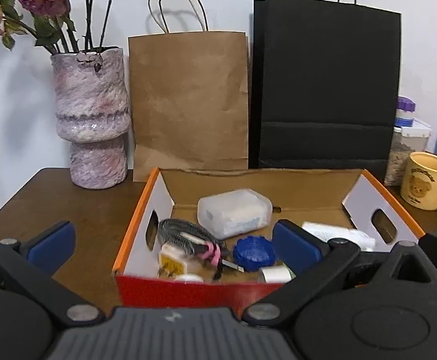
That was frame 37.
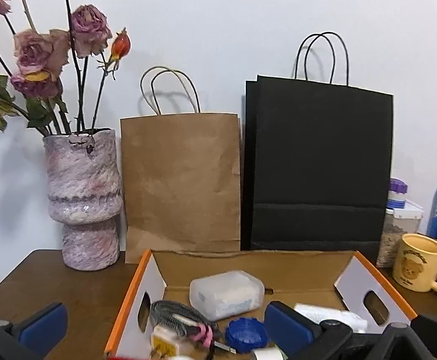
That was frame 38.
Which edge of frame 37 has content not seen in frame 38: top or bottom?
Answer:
bottom
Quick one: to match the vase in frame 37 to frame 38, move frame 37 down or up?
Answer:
down
